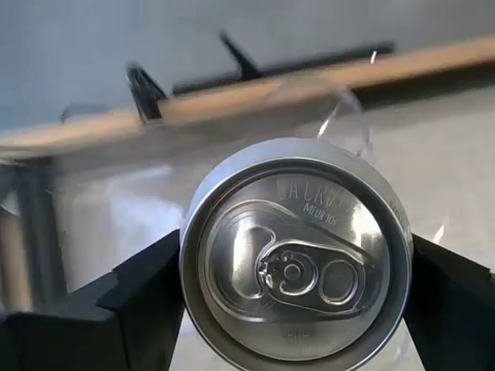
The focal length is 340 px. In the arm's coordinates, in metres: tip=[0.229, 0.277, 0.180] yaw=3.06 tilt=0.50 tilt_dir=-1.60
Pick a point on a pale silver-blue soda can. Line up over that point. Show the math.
Pale silver-blue soda can: at (295, 253)
Spot straight below the gripper: (295, 246)
Gap right in the picture: about -0.002 m
Gap up in the picture: about -0.001 m
Picture right, in the arm's axes = (cos(yaw), sin(yaw)) = (cos(3.06), sin(3.06)) = (-0.997, 0.082)
Picture up, in the arm's axes = (-sin(yaw), cos(yaw)) = (-0.082, -0.997)
Move = gap right * picture right + gap up * picture up = -0.002 * (-0.997, 0.082) + (-0.001) * (-0.082, -0.997) = (0.002, 0.001) m
Goal = tip + move = (0.229, 0.277) + (0.002, 0.001) = (0.231, 0.278) m
Distance to move = sqrt(0.002^2 + 0.001^2) = 0.002 m
Lined up already (within 0.02 m)? 0.002 < 0.02, so yes
